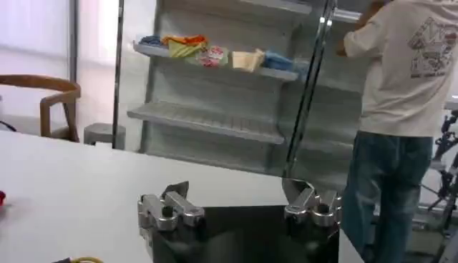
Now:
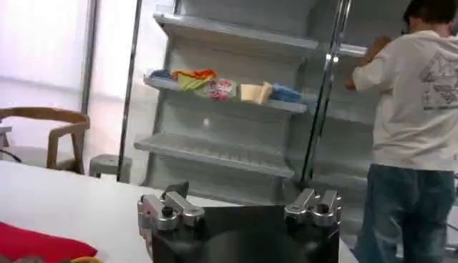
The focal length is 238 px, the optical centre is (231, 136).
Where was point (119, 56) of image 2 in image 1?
[105, 20]
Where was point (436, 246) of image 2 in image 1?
[409, 205]
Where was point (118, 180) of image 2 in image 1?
[113, 148]
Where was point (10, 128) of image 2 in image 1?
[0, 96]
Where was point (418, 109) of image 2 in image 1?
[405, 77]
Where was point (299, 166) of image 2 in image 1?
[289, 133]
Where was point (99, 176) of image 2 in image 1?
[94, 145]
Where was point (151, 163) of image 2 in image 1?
[145, 131]
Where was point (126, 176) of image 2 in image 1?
[121, 144]
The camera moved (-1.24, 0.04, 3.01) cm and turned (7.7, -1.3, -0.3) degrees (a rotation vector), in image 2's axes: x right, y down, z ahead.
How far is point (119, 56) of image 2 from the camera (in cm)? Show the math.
Match in image 1: (105, 20)
Lens distortion: small
Corrected for the turn = (105, 20) rotated by (-7.7, 1.3, 0.3) degrees = (119, 58)
Disparity in y = 58 - 56 = 2 px, too small to triangulate
Estimated depth ≈ 186.5 cm
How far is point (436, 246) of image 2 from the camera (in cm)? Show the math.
Match in image 1: (409, 205)
Lens distortion: small
Corrected for the turn = (409, 205) rotated by (-7.7, 1.3, 0.3) degrees = (427, 244)
Disparity in x = 427 - 436 = -9 px, too small to triangulate
Estimated depth ≈ 102.4 cm
